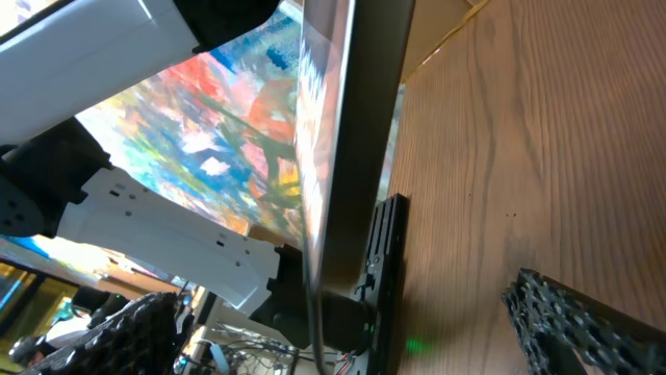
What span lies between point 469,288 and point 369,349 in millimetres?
138

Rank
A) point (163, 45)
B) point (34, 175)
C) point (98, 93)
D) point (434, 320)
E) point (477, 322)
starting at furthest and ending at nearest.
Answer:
point (434, 320), point (477, 322), point (34, 175), point (98, 93), point (163, 45)

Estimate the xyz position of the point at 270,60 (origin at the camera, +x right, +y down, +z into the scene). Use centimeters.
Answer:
(-15.3, -31.9, 86.0)

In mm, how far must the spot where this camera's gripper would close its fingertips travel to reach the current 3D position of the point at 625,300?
239

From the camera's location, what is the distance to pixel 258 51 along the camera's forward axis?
2.776 ft

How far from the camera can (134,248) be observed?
30.1 cm

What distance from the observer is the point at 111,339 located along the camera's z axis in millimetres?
72

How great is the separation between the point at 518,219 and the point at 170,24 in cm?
33.1

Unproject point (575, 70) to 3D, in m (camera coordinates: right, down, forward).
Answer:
(0.257, -0.121, 0.349)

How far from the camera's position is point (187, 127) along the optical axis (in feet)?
3.862

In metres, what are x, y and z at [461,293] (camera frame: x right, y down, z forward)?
(0.135, 0.110, 0.346)

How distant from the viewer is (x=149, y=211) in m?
0.311

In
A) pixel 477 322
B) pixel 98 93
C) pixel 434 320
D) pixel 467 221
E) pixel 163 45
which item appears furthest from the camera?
pixel 467 221

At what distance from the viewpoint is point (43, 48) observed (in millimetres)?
200

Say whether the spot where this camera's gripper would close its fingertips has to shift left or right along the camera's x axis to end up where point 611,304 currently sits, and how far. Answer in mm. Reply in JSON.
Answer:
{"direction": "right", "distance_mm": 193}

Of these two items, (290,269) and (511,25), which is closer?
(290,269)

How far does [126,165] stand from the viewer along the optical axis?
1.521 meters

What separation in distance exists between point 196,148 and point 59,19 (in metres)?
1.129

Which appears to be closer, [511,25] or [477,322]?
[477,322]

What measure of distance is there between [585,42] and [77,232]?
52.7 cm

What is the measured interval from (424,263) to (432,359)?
0.373 ft

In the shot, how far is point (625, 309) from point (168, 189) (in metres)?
1.689

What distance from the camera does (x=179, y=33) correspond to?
19.6cm

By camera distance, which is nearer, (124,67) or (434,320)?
(124,67)

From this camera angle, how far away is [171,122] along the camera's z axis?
1.180 metres

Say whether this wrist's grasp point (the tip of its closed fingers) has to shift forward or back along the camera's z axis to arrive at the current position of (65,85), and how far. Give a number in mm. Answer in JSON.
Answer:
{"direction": "forward", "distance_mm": 121}

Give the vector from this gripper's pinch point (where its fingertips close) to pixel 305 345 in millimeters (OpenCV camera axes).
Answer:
(-27, 139, 273)
